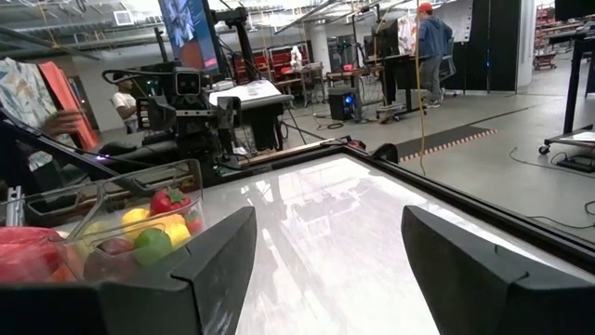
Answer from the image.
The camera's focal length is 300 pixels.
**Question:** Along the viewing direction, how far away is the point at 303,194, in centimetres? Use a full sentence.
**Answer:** In camera coordinates, the point at 303,194 has a depth of 60.9 cm.

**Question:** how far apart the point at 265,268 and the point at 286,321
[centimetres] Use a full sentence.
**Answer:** The Euclidean distance from the point at 265,268 to the point at 286,321 measures 9.8 cm.

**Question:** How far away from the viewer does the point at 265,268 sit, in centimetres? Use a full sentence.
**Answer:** The distance between the lens and the point at 265,268 is 39.6 cm.

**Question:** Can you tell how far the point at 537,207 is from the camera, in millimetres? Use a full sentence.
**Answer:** In camera coordinates, the point at 537,207 has a depth of 1807 mm.

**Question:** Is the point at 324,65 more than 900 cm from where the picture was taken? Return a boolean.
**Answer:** False

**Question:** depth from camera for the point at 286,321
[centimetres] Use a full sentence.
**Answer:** In this image, the depth of the point at 286,321 is roughly 30.7 cm.

